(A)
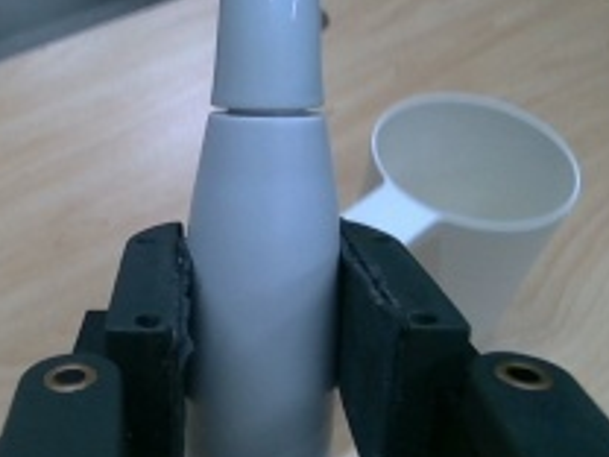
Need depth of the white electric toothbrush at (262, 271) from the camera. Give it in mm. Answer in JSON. {"value_mm": 90}
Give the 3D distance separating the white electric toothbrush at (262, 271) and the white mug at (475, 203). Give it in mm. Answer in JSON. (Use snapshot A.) {"value_mm": 228}
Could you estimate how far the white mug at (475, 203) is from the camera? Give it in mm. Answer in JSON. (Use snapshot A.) {"value_mm": 303}
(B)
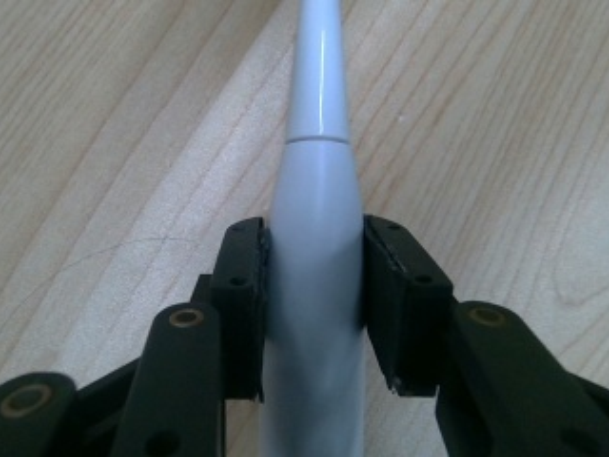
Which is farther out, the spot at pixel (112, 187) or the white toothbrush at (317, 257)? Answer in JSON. {"value": "spot at pixel (112, 187)"}
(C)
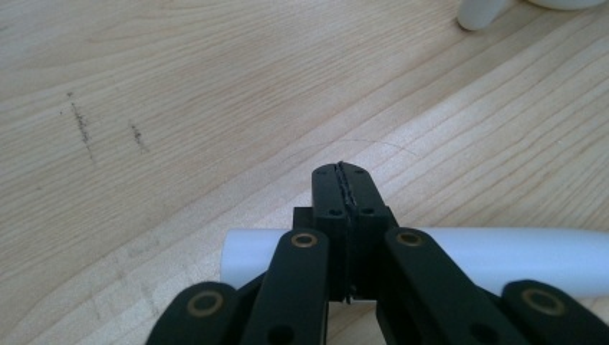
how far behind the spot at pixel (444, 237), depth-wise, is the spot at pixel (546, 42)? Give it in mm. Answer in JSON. {"value_mm": 70}
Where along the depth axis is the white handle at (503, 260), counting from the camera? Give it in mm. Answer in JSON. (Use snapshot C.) {"value_mm": 85}
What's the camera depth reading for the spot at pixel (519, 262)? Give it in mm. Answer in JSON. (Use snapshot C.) {"value_mm": 85}
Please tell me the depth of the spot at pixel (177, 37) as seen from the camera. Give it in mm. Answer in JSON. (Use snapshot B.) {"value_mm": 110}
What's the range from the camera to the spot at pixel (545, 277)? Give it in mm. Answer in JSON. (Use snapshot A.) {"value_mm": 346}
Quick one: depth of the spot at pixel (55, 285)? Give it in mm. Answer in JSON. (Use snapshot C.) {"value_mm": 120}
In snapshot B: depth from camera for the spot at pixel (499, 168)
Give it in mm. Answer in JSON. {"value_mm": 119}
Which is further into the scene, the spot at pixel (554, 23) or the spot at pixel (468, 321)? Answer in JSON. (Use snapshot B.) {"value": "spot at pixel (554, 23)"}
